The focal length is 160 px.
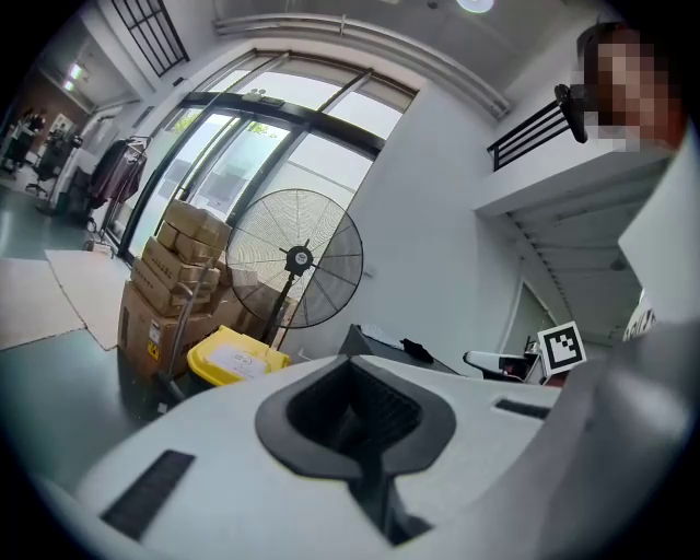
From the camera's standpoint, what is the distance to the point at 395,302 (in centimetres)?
131.1

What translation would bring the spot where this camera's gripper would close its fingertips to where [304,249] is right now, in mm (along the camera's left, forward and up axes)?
(257, 777, 210)

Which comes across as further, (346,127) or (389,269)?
(346,127)

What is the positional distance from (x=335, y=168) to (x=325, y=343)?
1732 millimetres

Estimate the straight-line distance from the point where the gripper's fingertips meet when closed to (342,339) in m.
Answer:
1.187

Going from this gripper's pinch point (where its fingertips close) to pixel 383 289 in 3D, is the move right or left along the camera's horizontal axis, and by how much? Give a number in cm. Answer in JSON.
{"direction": "right", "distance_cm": 26.1}

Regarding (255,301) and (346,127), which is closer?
(255,301)

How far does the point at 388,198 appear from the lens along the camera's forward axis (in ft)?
4.324

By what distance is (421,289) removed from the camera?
1350 millimetres

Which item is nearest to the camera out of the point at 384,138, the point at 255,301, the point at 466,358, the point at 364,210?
the point at 466,358

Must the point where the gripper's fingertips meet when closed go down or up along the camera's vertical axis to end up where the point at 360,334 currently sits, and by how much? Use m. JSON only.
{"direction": "down", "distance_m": 0.223}

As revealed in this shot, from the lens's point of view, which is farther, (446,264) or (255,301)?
(446,264)

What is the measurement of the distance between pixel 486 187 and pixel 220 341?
8.544 ft

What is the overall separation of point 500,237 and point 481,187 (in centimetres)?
64.3

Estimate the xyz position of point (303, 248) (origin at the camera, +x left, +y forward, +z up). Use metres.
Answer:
(0.256, 0.889, 0.163)

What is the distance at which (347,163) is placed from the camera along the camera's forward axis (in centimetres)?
161.6

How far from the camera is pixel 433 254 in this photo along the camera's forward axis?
137.5 cm

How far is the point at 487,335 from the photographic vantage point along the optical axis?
4.921 ft

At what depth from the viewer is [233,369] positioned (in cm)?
48.8

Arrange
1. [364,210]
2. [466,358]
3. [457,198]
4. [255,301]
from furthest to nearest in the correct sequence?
[457,198] > [364,210] > [255,301] > [466,358]

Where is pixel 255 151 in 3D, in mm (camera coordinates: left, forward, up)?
(1063, 1439, 1432)

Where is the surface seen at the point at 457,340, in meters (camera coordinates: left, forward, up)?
(-1.078, 1.418, -0.626)

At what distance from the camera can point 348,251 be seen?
3.277 feet

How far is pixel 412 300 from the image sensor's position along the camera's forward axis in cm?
133.5

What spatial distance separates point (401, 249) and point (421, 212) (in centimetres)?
41.8

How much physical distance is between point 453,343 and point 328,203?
5.424 ft

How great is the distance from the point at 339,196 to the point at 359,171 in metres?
0.404
